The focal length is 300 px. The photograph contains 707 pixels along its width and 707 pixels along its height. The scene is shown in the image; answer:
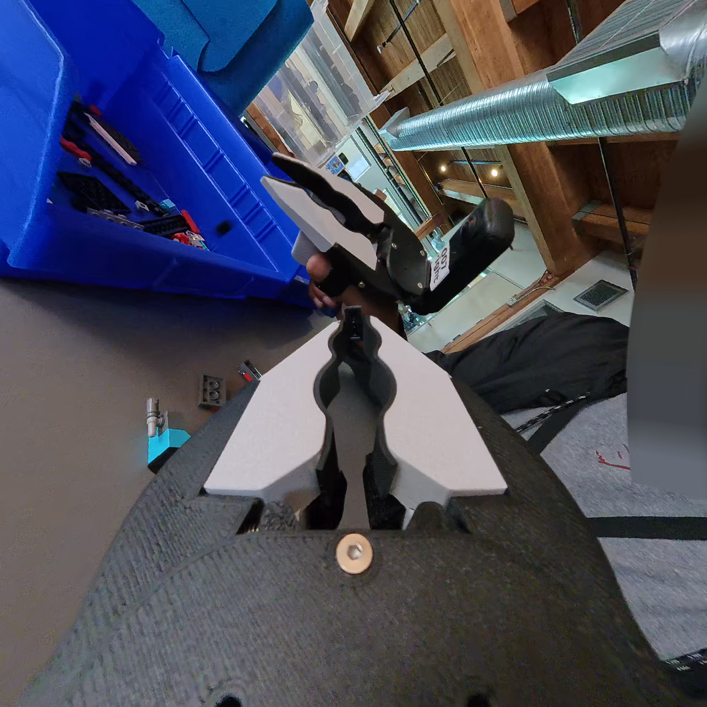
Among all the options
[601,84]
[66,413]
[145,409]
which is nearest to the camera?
[66,413]

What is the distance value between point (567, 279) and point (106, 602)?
5266 mm

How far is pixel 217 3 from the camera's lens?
1.154 ft

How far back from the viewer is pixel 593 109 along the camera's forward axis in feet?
5.963

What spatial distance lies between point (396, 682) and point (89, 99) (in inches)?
19.35

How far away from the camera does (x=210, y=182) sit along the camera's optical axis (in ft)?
1.004

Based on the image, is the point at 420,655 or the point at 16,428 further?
the point at 16,428

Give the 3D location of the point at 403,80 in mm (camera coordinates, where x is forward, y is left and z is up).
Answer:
(4909, -826, 4525)

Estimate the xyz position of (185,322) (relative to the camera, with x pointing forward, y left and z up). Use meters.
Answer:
(0.221, 0.125, 0.023)

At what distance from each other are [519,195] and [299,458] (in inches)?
188.52

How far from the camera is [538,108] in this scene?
7.160 feet

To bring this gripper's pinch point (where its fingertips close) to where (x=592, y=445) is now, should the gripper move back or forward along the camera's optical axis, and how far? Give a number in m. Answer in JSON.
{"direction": "forward", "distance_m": 0.145}

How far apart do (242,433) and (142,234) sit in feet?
0.455

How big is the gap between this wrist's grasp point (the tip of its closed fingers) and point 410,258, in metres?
0.148

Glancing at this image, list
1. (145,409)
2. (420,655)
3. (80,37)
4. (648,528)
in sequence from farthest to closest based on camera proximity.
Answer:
(80,37) > (648,528) > (145,409) > (420,655)

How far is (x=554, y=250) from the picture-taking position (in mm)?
4019

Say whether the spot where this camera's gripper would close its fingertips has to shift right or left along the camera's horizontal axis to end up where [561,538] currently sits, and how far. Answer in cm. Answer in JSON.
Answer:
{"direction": "right", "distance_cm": 3.9}

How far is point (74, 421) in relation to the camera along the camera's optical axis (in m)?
0.125

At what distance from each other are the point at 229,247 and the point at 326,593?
1.074 ft

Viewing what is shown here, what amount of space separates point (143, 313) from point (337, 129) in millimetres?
1635

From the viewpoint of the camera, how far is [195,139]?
1.011 ft

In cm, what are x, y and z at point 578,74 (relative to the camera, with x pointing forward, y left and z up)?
(164.1, -124.6, 154.2)

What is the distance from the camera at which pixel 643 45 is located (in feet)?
4.277

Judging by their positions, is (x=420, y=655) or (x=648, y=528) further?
(x=648, y=528)

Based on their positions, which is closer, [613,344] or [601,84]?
[613,344]

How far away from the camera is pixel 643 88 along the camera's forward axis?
1.459 meters

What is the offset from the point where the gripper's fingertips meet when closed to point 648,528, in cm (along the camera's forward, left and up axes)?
(8.6, -23.7, -15.7)
